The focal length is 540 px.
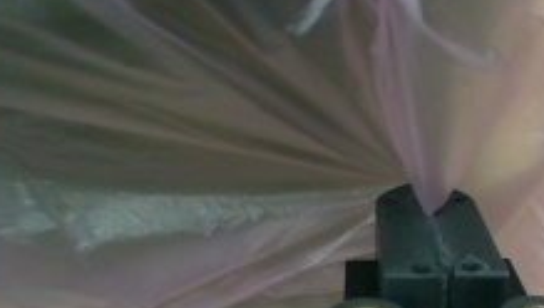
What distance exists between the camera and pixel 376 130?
0.11 meters

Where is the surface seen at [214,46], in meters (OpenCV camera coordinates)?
(-0.009, -0.019, 0.099)

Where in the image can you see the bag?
(222,137)

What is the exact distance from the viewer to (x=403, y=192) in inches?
4.35

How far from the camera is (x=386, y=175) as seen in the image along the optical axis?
11.7 cm

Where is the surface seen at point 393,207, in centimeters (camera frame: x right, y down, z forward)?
(2.3, 1.0, 9.9)

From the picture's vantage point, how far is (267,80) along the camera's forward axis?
0.10m

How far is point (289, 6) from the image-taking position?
9.4cm

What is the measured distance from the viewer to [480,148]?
106 mm

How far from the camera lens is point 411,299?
7.4 centimetres

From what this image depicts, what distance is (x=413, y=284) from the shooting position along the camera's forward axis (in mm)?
74
